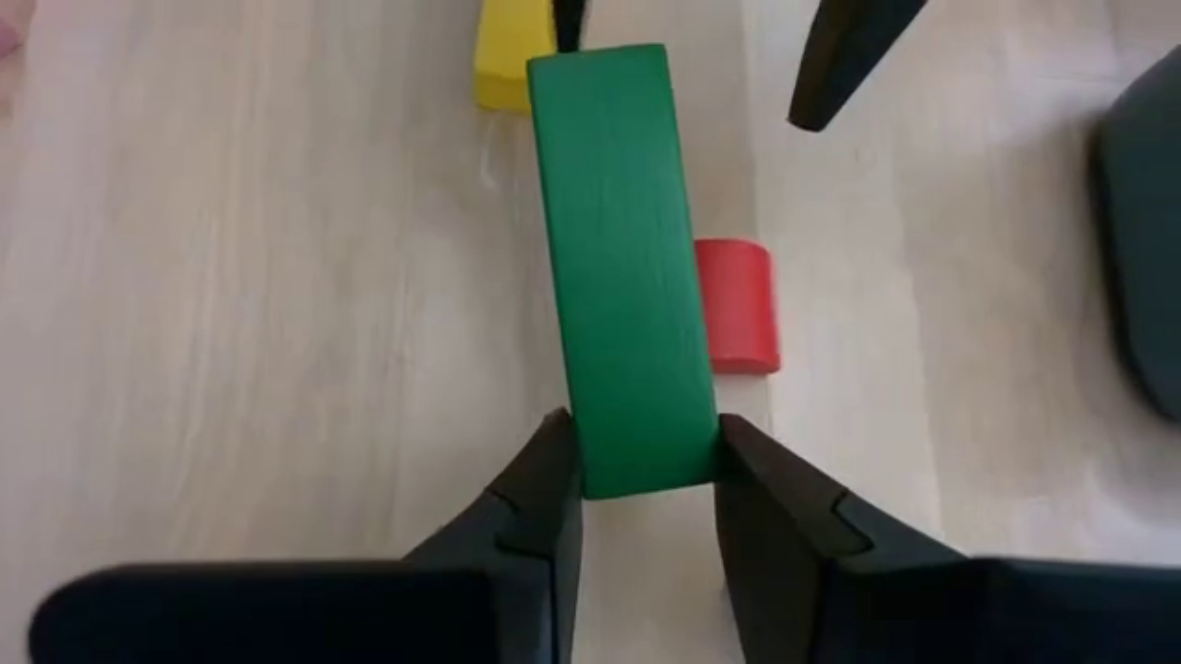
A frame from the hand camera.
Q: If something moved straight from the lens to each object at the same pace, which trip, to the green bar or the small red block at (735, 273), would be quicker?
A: the green bar
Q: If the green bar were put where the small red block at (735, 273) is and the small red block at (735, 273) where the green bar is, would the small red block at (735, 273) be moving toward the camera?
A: yes
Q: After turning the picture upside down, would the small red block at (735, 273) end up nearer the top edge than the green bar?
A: yes
